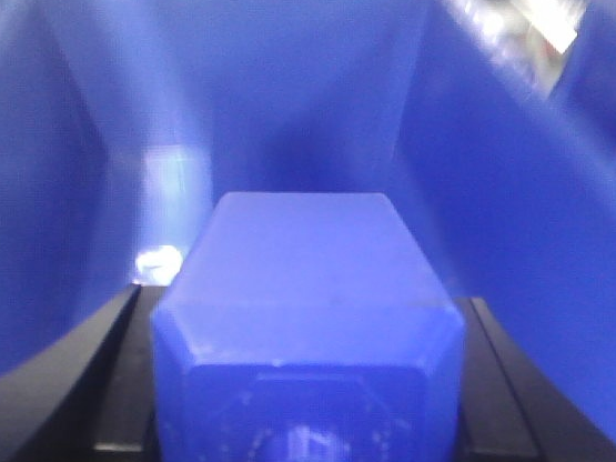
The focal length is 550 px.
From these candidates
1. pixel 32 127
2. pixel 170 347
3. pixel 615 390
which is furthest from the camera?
pixel 32 127

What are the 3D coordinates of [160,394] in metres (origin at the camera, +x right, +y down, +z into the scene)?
(-0.021, 0.023, 0.077)

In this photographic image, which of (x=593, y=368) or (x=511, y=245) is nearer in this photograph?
(x=593, y=368)

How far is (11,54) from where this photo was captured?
36.1 cm

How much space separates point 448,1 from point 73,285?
0.348 metres

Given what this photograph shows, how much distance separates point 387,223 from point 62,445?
0.069m

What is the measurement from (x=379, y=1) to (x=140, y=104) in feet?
0.715

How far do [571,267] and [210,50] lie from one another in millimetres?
313

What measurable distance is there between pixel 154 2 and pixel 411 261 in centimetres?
38.8

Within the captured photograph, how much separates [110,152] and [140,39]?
0.115 metres

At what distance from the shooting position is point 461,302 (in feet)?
0.358

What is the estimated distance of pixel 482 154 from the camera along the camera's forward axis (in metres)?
0.373

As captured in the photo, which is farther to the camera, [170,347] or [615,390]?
[615,390]

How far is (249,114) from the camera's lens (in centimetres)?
49.3

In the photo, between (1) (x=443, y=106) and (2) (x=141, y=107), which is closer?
(1) (x=443, y=106)

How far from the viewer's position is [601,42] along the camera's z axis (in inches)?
17.30

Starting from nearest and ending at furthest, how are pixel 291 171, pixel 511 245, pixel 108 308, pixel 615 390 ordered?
pixel 108 308 → pixel 615 390 → pixel 511 245 → pixel 291 171

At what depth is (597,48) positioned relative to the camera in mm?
443

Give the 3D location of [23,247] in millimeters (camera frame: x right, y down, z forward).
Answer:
(-185, 10, 354)

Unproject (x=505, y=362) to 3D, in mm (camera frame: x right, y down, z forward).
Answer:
(32, 21, 92)

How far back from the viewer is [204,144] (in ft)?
1.661

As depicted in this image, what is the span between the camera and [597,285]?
10.78 inches

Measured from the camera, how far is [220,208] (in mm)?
122
